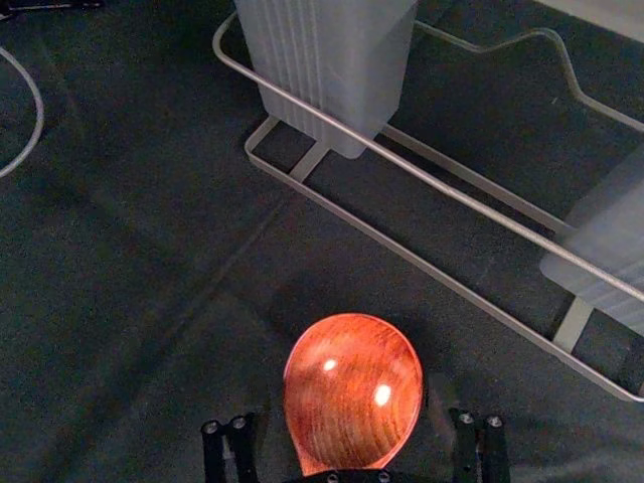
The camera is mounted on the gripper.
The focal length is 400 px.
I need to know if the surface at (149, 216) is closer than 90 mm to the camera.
no

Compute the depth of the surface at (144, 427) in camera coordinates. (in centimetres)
19.2 cm.

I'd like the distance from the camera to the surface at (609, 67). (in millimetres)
Looks like 262 mm.

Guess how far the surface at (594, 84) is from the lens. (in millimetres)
It's 258 mm away.

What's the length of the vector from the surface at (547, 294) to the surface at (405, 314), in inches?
Approximately 3.0 in.

